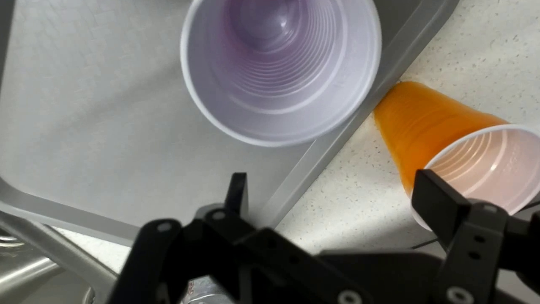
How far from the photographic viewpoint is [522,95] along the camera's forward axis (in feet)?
0.992

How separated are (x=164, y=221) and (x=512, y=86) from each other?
1.120 feet

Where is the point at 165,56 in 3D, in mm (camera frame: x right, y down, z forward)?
(-85, -78, 254)

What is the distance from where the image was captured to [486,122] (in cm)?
19.0

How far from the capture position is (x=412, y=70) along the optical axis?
0.920 feet

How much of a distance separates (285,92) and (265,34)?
0.249 ft

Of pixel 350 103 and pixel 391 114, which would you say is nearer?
pixel 350 103

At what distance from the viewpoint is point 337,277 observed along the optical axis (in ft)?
0.248

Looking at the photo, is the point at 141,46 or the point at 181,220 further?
the point at 181,220

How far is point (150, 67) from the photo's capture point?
0.258 meters

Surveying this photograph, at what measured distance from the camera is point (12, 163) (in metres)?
0.299

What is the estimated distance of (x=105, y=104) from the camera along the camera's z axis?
10.72 inches

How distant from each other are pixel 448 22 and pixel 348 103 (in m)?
0.168

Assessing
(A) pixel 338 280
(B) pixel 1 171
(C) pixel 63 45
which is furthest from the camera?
(B) pixel 1 171

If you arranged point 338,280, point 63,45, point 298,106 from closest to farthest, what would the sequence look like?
point 338,280
point 298,106
point 63,45

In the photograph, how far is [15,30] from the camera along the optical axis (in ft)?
0.769

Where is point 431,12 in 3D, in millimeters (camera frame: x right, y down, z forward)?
(128, -110, 242)

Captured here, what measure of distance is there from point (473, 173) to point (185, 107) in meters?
0.252

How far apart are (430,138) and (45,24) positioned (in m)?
0.291

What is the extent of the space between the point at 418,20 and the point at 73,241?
430 millimetres

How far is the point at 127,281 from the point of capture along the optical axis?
8.3 cm

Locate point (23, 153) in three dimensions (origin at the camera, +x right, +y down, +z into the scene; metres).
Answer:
(-0.233, 0.001, 0.294)

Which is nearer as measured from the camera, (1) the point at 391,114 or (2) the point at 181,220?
(1) the point at 391,114
